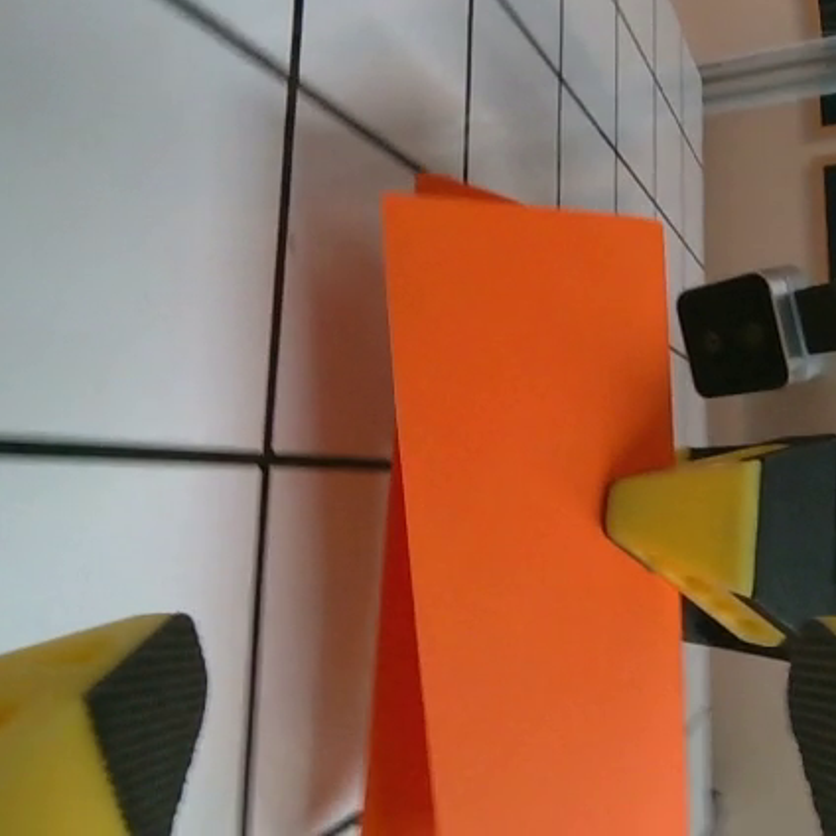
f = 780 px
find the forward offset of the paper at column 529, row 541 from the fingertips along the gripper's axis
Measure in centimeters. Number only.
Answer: 8.4
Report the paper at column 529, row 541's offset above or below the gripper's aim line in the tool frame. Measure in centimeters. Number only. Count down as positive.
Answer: 5.1
